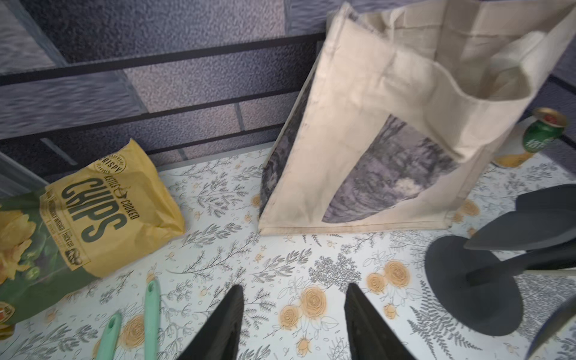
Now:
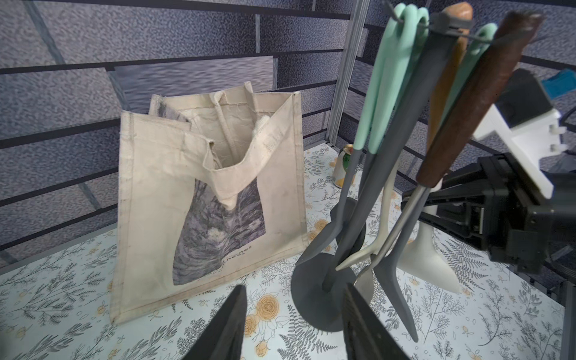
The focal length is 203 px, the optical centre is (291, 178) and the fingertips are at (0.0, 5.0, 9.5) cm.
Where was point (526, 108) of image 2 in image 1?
out of view
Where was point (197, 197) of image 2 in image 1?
[384, 138]
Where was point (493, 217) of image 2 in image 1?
out of view
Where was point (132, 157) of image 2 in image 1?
[326, 77]
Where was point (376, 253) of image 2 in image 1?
out of view
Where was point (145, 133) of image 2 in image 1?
[349, 46]
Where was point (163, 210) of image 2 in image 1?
[330, 144]
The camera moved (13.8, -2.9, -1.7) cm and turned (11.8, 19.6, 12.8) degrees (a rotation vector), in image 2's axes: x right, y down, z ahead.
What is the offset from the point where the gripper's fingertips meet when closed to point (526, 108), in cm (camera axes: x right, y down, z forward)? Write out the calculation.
In image 1: out of view, so can't triangulate
Estimated depth: about 14.9 cm
Right of the camera: about 17.4 cm
Down from the camera: about -4.9 cm
From the fingertips = (right, down, depth) - fingertips = (17.4, -4.9, 14.9) - (0.0, 5.0, 9.5) = (17.4, -9.9, 5.4) cm
Between the fingers? no
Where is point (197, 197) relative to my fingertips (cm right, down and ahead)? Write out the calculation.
In image 1: (384, 138)
Lens distortion: small
Without the rotation = (384, 138) rotated by (-11.8, -19.6, -12.8) degrees = (303, 172)
Shift in x = 303 - 197 = 106 px
Pixels from centre = 303 - 291 = 12 px
Depth = (focal length * move right - pixels from centre * move ahead) / shift = (203 * 13.8 - 12 * (-1.7)) / 106 = (2801.4 - (-20.4)) / 106 = 2821.8 / 106 = 26.6 cm
Right of the camera: about -12.3 cm
Down from the camera: about 2.3 cm
From the fingertips = (right, down, depth) - fingertips = (-12.3, 2.3, 26.6) - (0.0, 5.0, 9.5) = (-12.3, -2.7, 17.1) cm
Between the fingers? no
